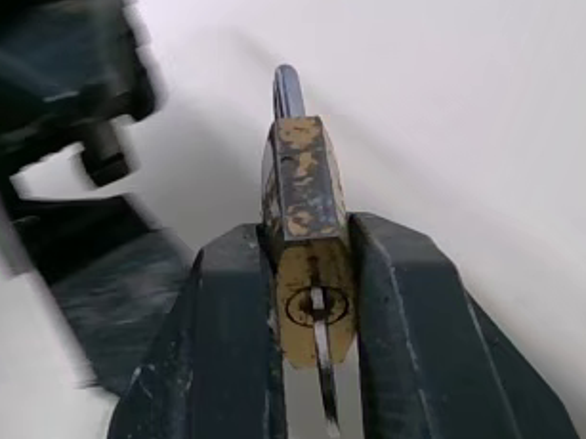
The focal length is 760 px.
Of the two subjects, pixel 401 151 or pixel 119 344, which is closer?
pixel 119 344

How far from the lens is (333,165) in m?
0.098

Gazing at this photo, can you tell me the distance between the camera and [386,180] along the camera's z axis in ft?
0.750

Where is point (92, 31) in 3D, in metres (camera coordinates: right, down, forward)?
(-0.029, -0.027, 0.104)

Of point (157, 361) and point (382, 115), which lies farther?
point (382, 115)

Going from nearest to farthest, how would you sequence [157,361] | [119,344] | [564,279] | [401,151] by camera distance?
[157,361] < [119,344] < [564,279] < [401,151]

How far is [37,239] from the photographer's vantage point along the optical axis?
5.76 inches

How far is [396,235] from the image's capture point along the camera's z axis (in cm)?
9.0

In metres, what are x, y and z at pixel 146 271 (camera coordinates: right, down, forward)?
(-0.027, 0.010, 0.139)

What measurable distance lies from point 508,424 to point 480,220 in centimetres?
14.2

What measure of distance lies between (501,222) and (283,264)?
12.2 centimetres

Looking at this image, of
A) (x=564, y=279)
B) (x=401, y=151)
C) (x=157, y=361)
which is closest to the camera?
(x=157, y=361)

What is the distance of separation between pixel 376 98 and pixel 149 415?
0.201 meters

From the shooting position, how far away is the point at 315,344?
94 mm

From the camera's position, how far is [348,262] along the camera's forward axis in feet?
0.299

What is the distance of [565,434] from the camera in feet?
0.216

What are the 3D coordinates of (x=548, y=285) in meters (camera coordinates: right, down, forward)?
(0.059, 0.015, 0.181)

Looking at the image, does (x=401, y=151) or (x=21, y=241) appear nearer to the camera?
(x=21, y=241)

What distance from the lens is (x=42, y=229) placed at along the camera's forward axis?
0.485 feet

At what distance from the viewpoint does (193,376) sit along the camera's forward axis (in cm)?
6.6
